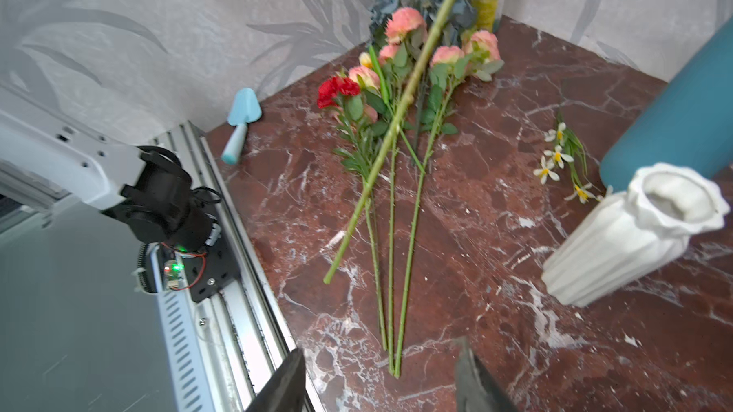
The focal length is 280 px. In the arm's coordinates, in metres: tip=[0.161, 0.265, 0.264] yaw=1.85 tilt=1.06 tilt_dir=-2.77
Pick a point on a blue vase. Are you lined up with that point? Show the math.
Blue vase: at (696, 144)
Spot straight below the gripper: (419, 389)
Offset right in the picture: about 0.299 m
Offset up in the picture: about 0.192 m
Picture right, in the arm's axes = (cos(yaw), sin(yaw)) = (cos(1.85), sin(1.85)) = (-0.276, 0.961)
Picture up, in the arm's axes = (-sin(yaw), cos(yaw)) = (-0.961, -0.276)
Move = offset right * picture right + offset up * picture up = 0.299 * (-0.276, 0.961) + 0.192 * (-0.961, -0.276) = (-0.267, 0.234) m
Goal = tip + move = (0.161, 0.265) + (-0.267, 0.234) = (-0.106, 0.499) m
Length of the move = sqrt((-0.267)^2 + 0.234^2) = 0.355 m
Lined up (within 0.02 m)? 0.355 >= 0.02, so no
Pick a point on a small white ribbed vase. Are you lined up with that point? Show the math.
Small white ribbed vase: at (636, 230)
Spot straight below the gripper: (419, 389)
Offset right in the picture: about 0.173 m
Offset up in the picture: about 0.087 m
Picture right, in the arm's axes = (cos(yaw), sin(yaw)) = (cos(1.85), sin(1.85)) = (-0.276, 0.961)
Picture up, in the arm's axes = (-sin(yaw), cos(yaw)) = (-0.961, -0.276)
Move = offset right * picture right + offset up * picture up = 0.173 * (-0.276, 0.961) + 0.087 * (-0.961, -0.276) = (-0.131, 0.142) m
Goal = tip + move = (0.161, 0.265) + (-0.131, 0.142) = (0.030, 0.407) m
Length of the move = sqrt((-0.131)^2 + 0.142^2) = 0.193 m
Lined up (within 0.02 m)? 0.193 >= 0.02, so no
